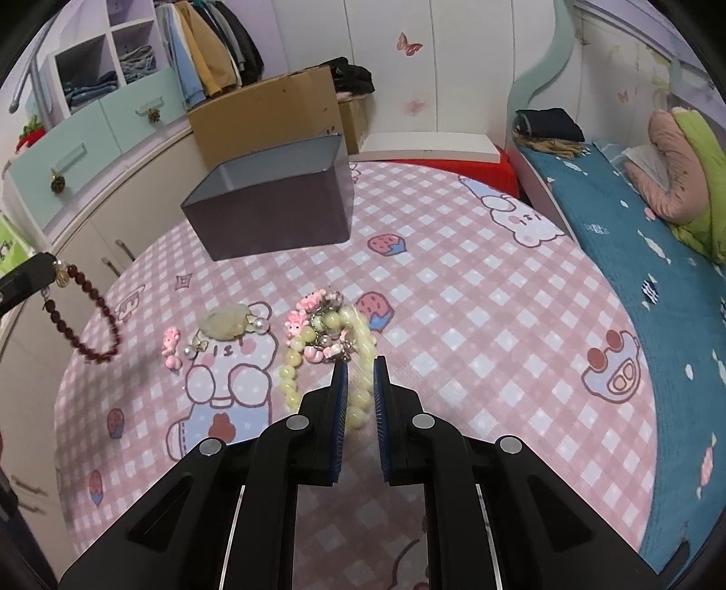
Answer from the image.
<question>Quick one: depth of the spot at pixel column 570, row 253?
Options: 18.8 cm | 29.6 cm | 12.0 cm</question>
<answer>18.8 cm</answer>
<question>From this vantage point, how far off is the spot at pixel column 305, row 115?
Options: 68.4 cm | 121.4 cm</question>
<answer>68.4 cm</answer>
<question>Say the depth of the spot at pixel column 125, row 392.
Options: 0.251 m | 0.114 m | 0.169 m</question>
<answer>0.169 m</answer>
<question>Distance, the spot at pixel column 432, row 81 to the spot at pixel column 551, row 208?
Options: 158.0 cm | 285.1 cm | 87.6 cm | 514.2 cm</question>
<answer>87.6 cm</answer>
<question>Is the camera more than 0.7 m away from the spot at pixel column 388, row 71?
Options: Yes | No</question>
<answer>Yes</answer>
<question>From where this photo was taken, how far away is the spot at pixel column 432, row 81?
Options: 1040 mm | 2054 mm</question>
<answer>1040 mm</answer>
